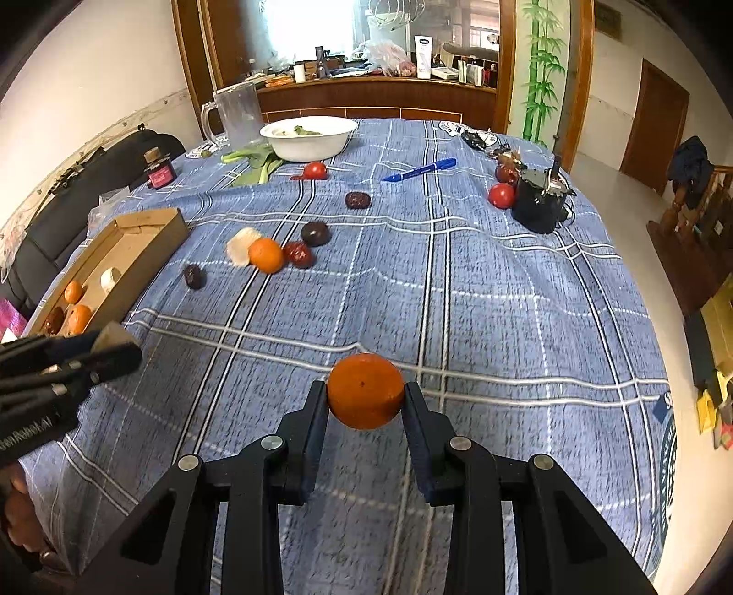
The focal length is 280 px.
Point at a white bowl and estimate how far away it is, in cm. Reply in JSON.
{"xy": [301, 149], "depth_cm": 35.1}
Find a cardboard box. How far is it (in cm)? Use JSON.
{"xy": [138, 242], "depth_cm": 30.6}
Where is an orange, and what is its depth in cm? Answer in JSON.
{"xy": [365, 385], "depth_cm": 10.8}
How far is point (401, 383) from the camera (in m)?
0.11
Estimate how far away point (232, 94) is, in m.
0.35
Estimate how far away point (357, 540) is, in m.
0.11
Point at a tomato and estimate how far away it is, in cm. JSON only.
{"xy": [314, 170], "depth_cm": 32.5}
